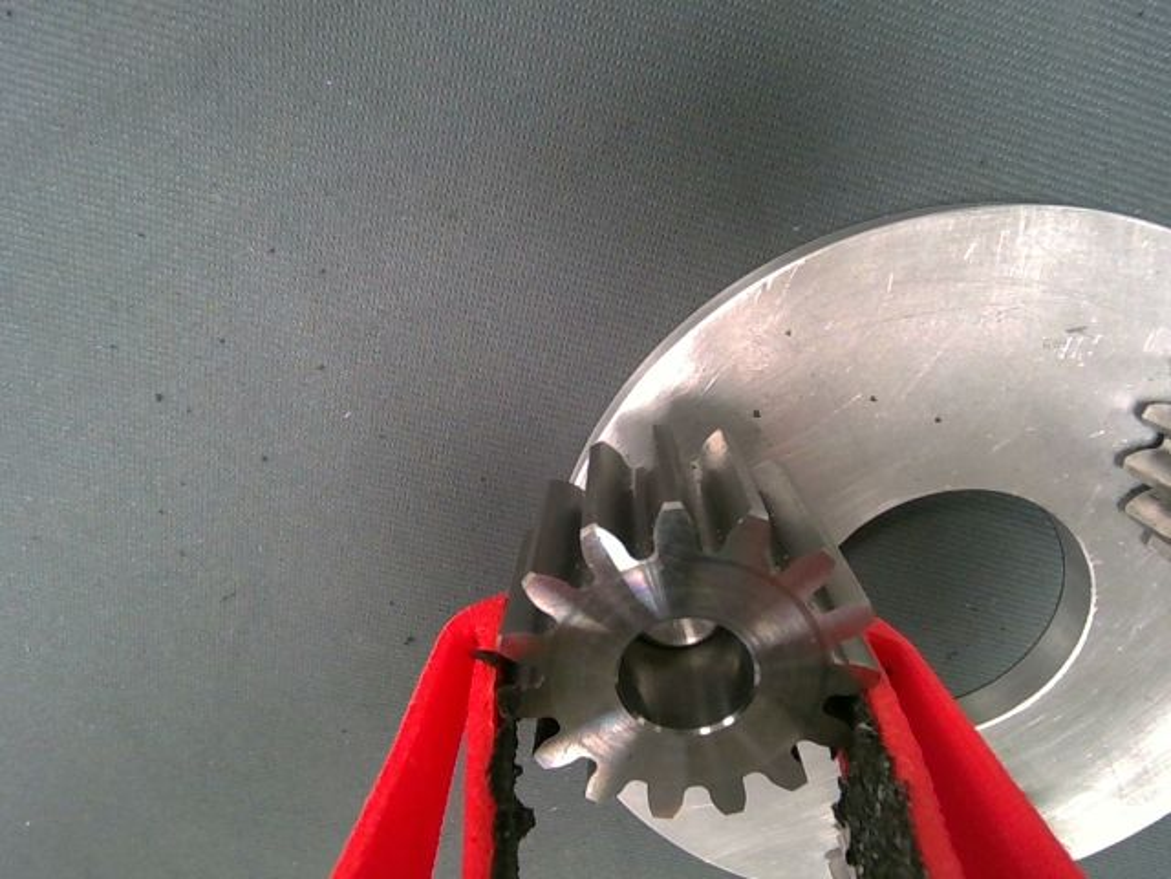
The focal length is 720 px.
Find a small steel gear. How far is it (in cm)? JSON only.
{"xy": [718, 572], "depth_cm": 7.4}
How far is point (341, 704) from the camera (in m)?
0.143
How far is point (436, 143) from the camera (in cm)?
10.8
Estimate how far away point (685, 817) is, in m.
0.148
